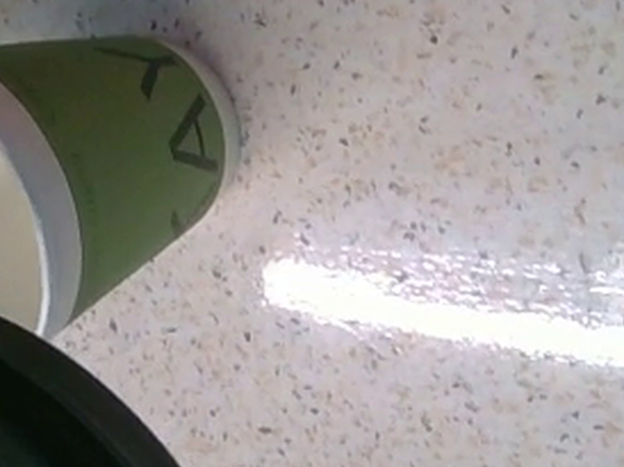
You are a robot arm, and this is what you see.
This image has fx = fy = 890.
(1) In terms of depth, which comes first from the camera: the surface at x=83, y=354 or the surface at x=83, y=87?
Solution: surface at x=83, y=87
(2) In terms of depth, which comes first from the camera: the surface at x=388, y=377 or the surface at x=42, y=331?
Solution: surface at x=42, y=331
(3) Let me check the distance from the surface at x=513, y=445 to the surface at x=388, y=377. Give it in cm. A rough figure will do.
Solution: 4
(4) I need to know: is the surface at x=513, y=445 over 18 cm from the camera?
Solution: Yes.
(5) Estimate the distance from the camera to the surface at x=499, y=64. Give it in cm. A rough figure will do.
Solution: 25
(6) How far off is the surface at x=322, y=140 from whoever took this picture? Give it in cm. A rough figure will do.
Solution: 28
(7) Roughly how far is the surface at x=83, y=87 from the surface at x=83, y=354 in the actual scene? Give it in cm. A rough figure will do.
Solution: 16
